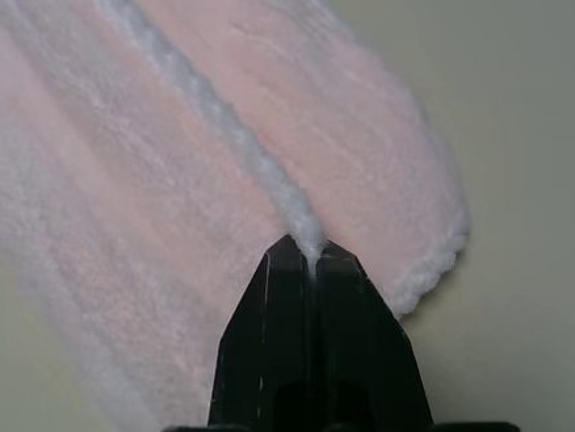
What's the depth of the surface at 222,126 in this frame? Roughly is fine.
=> 0.16 metres
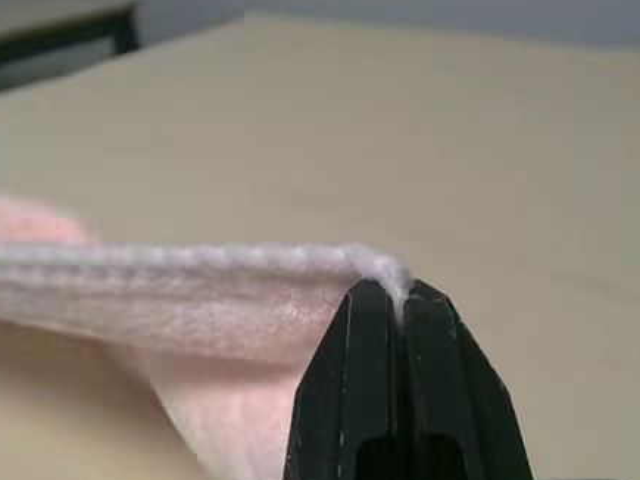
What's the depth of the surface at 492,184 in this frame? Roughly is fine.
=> 0.53 metres
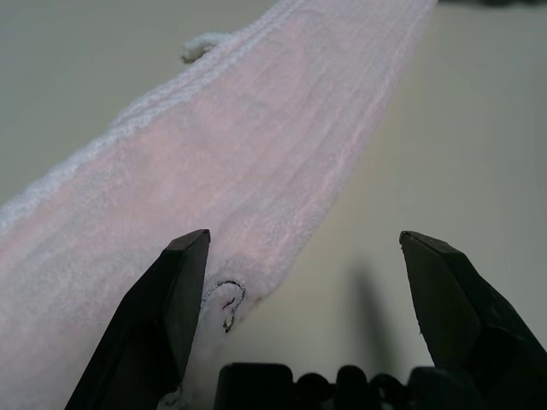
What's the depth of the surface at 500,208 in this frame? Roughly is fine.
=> 0.19 metres
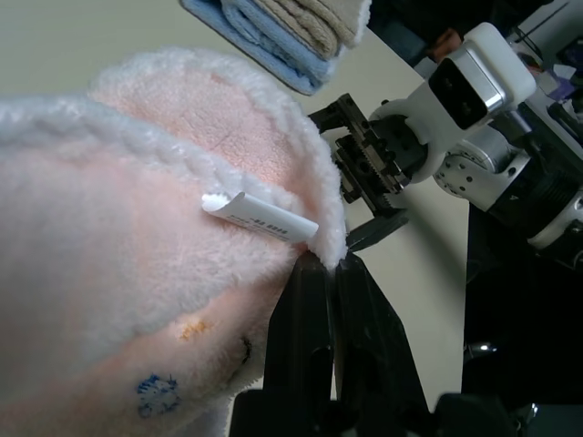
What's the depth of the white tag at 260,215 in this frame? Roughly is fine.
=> 0.16 metres
